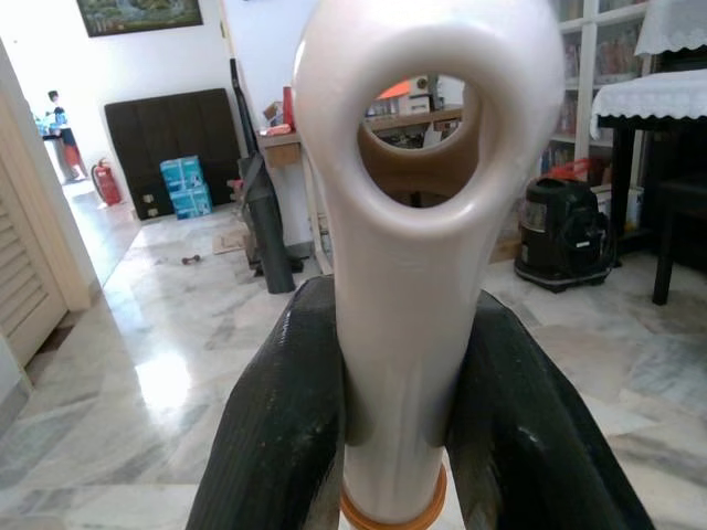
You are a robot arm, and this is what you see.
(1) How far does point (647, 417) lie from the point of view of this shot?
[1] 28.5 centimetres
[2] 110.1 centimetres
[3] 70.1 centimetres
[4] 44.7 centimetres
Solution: [2] 110.1 centimetres
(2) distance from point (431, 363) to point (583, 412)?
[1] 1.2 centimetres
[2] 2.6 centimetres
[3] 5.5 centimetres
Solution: [2] 2.6 centimetres
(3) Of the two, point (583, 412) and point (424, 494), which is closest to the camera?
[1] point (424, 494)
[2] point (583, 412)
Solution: [2] point (583, 412)
